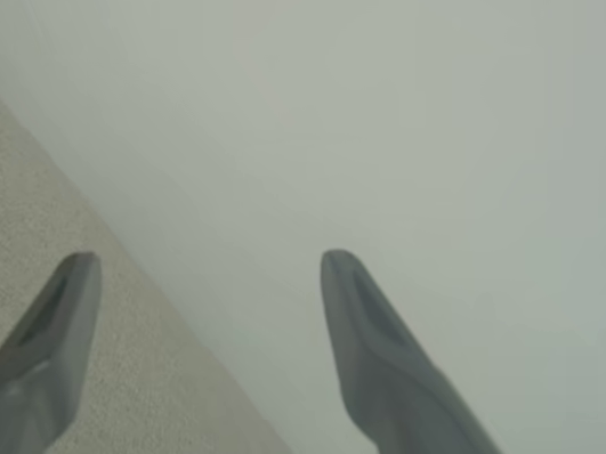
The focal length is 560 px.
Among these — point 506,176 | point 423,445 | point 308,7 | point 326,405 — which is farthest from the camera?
point 326,405

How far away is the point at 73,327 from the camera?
8.1 centimetres

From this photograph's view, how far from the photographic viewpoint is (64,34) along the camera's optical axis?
555mm

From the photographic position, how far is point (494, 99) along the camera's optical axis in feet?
2.089

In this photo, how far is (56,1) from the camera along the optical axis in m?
0.541

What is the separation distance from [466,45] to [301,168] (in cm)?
21.5

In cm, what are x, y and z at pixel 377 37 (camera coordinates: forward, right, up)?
(59.2, 7.5, 19.8)

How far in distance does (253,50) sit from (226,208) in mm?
185

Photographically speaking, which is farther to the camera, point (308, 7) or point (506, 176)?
point (506, 176)

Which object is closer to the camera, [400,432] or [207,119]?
[400,432]

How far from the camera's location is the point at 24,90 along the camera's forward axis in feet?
1.886

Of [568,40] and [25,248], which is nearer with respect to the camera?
[25,248]

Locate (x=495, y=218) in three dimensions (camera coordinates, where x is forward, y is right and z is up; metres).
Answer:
(0.703, 0.229, 0.011)

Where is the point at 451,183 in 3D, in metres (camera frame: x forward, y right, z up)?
(0.676, 0.170, 0.052)

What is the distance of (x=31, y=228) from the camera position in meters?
0.334

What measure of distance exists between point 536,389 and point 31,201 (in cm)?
74.3

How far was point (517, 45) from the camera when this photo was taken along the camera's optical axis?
24.17 inches

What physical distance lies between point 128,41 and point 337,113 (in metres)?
0.237

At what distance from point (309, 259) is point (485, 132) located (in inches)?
9.78

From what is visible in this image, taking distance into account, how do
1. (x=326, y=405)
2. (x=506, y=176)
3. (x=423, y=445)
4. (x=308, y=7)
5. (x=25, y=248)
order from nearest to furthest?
(x=423, y=445) → (x=25, y=248) → (x=308, y=7) → (x=506, y=176) → (x=326, y=405)

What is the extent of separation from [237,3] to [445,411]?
1.824 ft

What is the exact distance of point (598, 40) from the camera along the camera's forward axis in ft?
2.038

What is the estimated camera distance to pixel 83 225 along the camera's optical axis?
407mm
